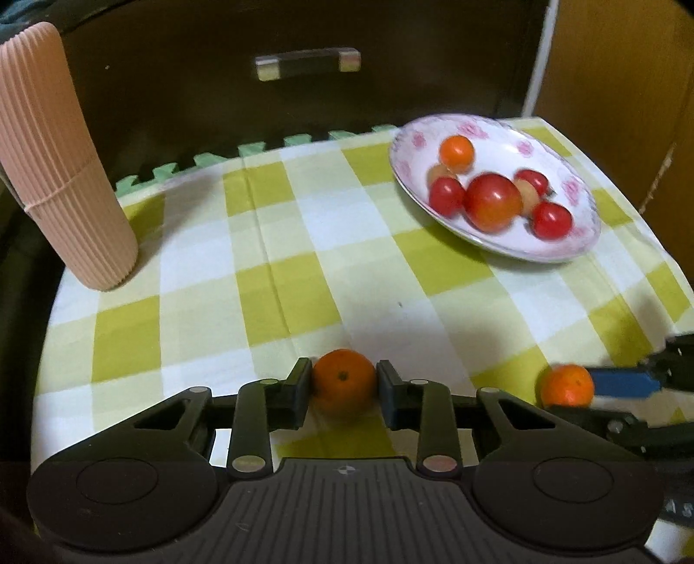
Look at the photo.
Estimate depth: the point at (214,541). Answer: 38 millimeters.
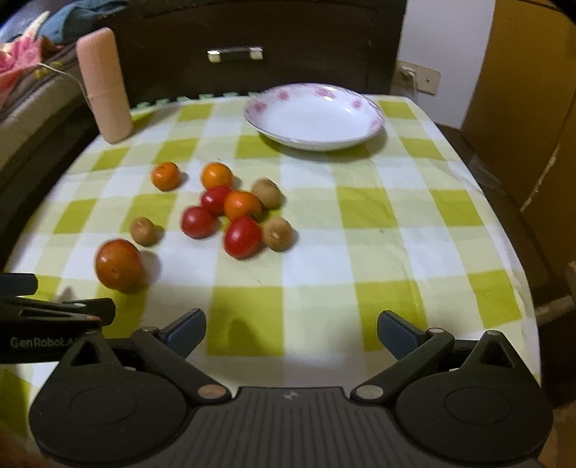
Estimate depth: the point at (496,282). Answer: 204 millimeters.
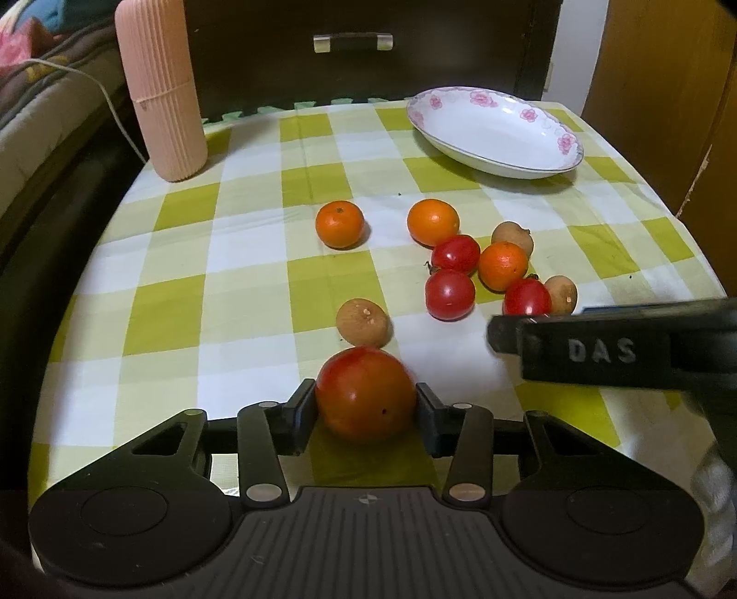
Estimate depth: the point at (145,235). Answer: 236 millimeters.
